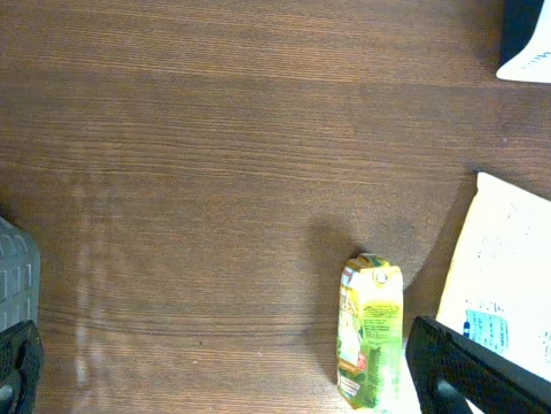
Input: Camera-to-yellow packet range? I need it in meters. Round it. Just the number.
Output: 0.33
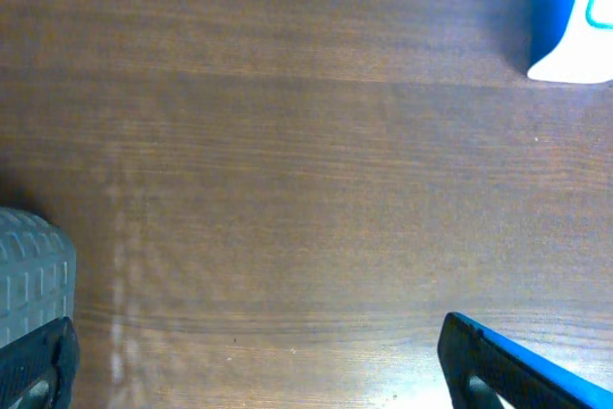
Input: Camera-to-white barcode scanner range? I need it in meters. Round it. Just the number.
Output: 0.33
